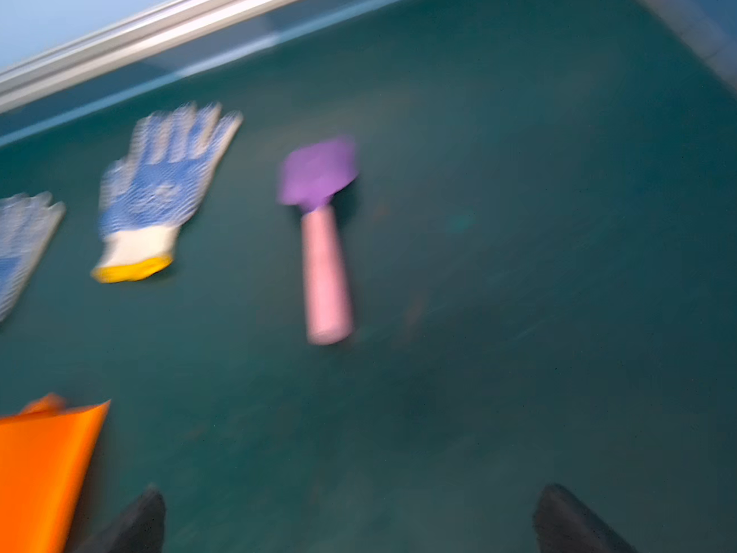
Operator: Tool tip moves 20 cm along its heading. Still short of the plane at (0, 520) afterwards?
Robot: No
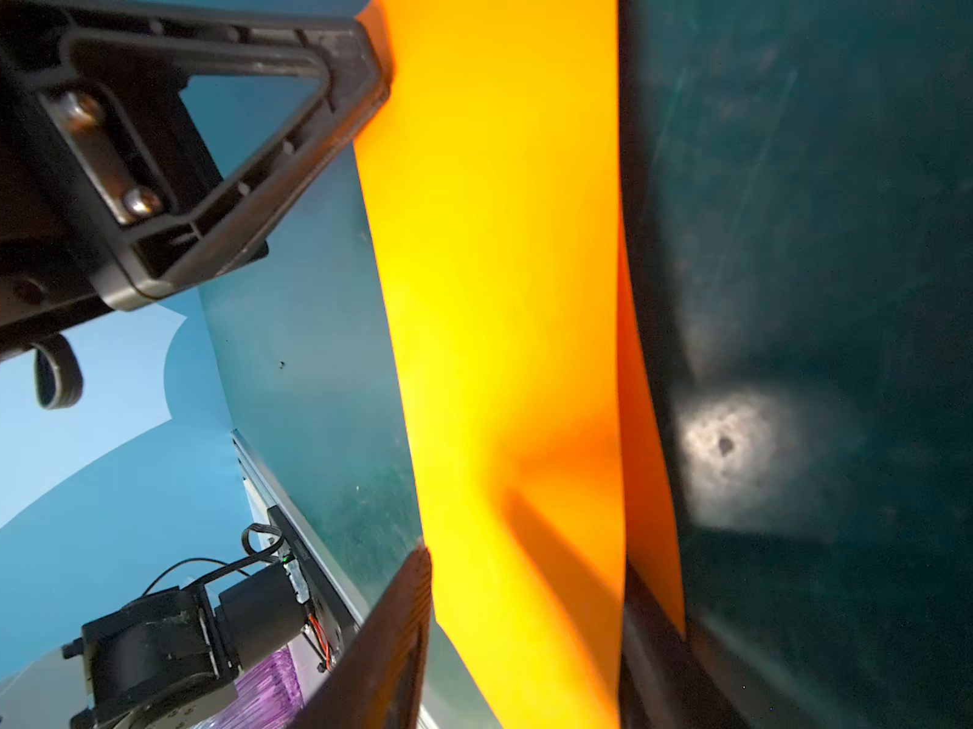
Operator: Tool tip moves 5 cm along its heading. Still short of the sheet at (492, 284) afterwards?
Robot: No
